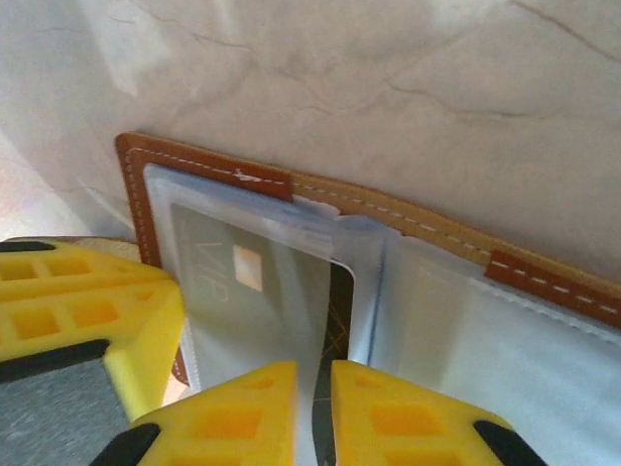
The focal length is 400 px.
The spot at (14, 165) is more remote from the camera than the spot at (267, 22) by 81 mm.
Measured point to point, the spot at (433, 99) and the spot at (510, 118) are 13 mm apart.
Between the spot at (14, 165) and the spot at (197, 295), the distance is 107 mm.
The offset in depth of the spot at (197, 295) relative to the spot at (366, 74) is 42 mm.
The straight-line distance between the spot at (366, 74) and the spot at (54, 298) is 88 mm.
In this image, the depth of the spot at (510, 118) is roughly 63 mm.
As for the spot at (54, 298) and the spot at (433, 99), the farther away is the spot at (54, 298).
